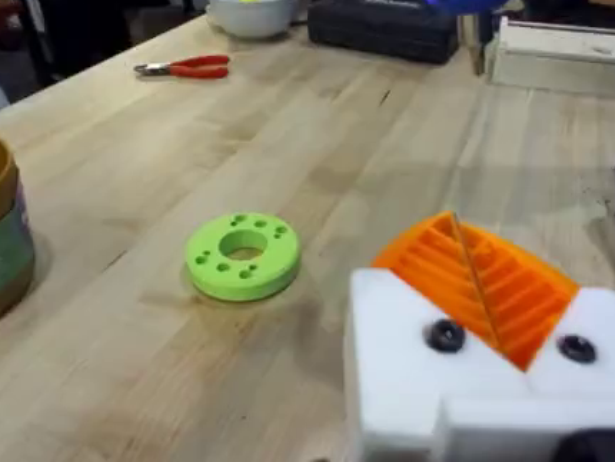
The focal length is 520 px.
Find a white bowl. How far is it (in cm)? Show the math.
Position in the image: (259, 19)
Opposite edges: (208, 7), (295, 7)
Apparent span = 295 − 208 = 87 px
Real span ≈ 13.7 cm
Depth = focal length × real span ÷ apparent span = 520 × 13.7 ÷ 87 = 81.9 cm
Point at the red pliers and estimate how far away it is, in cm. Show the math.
Position in the image: (205, 67)
Opposite edges: (136, 66), (226, 66)
Apparent span = 226 − 136 = 90 px
Real span ≈ 12.6 cm
Depth = focal length × real span ÷ apparent span = 520 × 12.6 ÷ 90 = 72.8 cm
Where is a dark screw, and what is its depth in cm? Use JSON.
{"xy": [439, 335], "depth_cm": 12.7}
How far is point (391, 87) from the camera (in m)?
0.712
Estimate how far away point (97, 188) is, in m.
0.506
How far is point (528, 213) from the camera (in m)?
0.482
